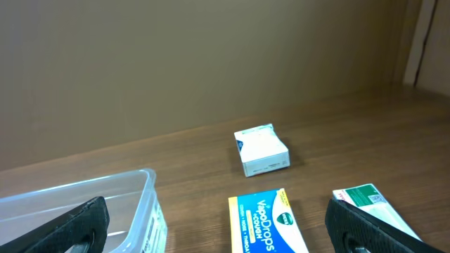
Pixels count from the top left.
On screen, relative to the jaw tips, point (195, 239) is lower.
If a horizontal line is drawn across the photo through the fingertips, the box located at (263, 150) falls above it.
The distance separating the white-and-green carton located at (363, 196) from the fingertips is 26.3cm.
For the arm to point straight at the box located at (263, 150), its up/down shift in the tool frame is 13.4cm down.
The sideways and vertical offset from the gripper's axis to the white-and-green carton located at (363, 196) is 17.5cm right and 12.7cm down.
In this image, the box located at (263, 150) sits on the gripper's right.
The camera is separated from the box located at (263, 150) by 39.9cm.
